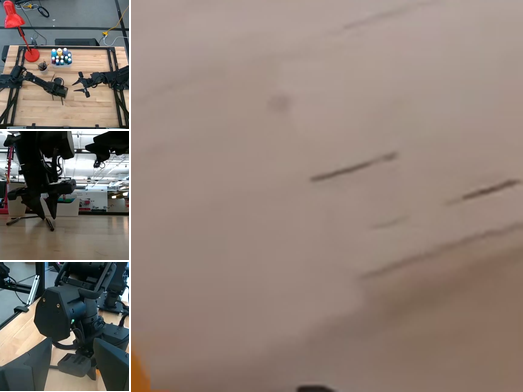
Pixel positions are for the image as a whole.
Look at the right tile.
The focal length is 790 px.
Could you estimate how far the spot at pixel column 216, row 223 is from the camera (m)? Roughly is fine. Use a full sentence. The photo places the spot at pixel column 216, row 223 at a depth of 0.12 metres.
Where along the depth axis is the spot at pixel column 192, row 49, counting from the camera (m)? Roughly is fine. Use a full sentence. The spot at pixel column 192, row 49 appears at a camera distance of 0.12 metres.
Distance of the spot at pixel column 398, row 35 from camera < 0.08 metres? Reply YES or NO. NO
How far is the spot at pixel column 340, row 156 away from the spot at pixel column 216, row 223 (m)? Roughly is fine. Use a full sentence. Between the spot at pixel column 340, row 156 and the spot at pixel column 216, row 223, the distance is 0.02 metres.
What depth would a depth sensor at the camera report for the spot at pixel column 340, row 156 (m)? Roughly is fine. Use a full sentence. The range from the camera to the spot at pixel column 340, row 156 is 0.13 metres.
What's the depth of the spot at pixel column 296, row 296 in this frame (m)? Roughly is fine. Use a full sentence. The camera is separated from the spot at pixel column 296, row 296 by 0.12 metres.
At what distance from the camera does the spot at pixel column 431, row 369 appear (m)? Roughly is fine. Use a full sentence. In this image, the depth of the spot at pixel column 431, row 369 is roughly 0.12 metres.
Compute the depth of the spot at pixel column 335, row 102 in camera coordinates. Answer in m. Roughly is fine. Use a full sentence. From the viewpoint of this photo, the spot at pixel column 335, row 102 is 0.13 metres away.
